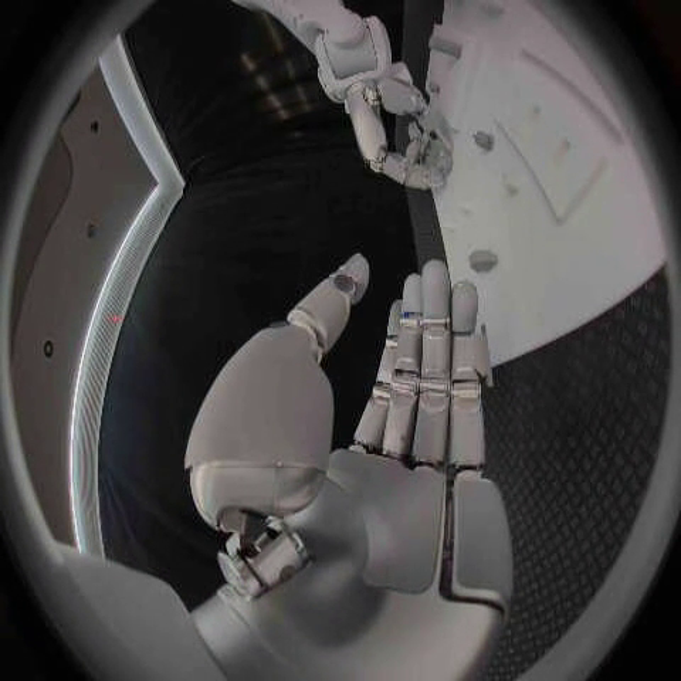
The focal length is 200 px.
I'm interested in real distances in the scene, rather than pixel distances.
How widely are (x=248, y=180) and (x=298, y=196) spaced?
1.990 ft

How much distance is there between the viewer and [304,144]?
140.4 centimetres

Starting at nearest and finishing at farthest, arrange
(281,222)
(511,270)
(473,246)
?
(511,270)
(473,246)
(281,222)

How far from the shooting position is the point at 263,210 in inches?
43.68

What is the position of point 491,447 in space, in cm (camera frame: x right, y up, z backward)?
(15.3, -8.9, -15.3)

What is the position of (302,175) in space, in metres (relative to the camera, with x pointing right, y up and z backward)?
(-0.306, 0.990, -1.220)

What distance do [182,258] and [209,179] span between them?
0.97 meters

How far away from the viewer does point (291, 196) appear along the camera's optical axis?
113.0 cm

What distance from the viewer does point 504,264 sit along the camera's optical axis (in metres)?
0.14

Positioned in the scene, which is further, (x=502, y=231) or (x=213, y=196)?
(x=213, y=196)

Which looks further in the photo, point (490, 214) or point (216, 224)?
point (216, 224)

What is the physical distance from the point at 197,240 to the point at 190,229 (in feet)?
0.70

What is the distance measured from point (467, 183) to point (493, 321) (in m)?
0.14

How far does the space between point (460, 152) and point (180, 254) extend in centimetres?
157.8

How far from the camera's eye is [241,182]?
1.30m

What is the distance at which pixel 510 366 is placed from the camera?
136 millimetres

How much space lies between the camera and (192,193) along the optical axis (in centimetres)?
133.8

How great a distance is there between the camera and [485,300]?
0.17 metres

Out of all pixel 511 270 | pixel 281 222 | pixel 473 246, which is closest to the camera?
pixel 511 270

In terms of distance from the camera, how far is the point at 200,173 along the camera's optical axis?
4.424 feet

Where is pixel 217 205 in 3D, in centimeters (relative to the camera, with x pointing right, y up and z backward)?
(-102.1, 88.1, -121.5)

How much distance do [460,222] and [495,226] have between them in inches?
2.94

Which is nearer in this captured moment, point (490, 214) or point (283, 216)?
point (490, 214)
